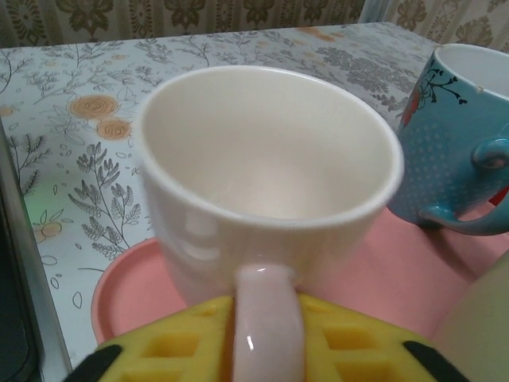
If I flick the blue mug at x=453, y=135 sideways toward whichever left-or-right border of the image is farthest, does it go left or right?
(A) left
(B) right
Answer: (A) left
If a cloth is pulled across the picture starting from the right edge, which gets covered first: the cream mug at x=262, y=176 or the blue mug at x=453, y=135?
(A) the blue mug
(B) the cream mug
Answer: (A) the blue mug
